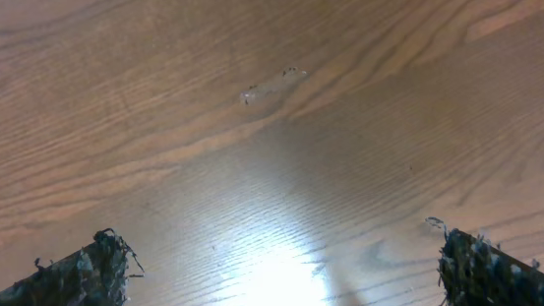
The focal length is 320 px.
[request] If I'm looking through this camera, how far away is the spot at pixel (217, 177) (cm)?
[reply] 38.5 cm
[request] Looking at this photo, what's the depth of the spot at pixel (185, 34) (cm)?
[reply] 36.3 cm
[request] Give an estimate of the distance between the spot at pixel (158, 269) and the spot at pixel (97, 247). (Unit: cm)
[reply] 35.2 cm
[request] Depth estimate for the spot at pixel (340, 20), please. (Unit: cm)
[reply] 35.9 cm
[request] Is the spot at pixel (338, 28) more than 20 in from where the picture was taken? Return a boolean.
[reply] false
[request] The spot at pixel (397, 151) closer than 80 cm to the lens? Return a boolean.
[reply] true
